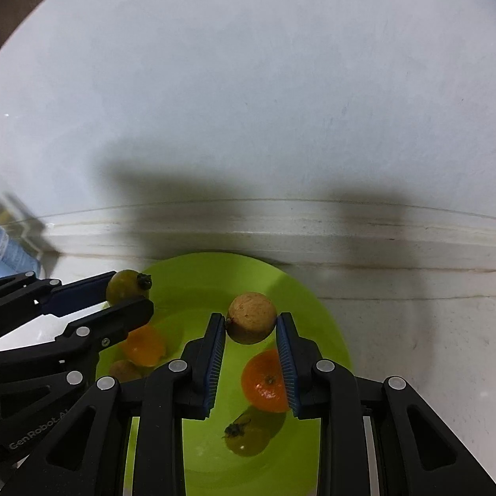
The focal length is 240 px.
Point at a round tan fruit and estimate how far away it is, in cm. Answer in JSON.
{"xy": [250, 317], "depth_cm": 11.2}
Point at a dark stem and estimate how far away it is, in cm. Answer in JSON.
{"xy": [234, 429], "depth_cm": 12.0}
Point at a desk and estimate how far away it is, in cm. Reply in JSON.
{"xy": [444, 338], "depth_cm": 14.7}
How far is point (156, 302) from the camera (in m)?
0.191
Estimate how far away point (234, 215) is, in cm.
17.8
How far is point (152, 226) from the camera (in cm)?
19.5
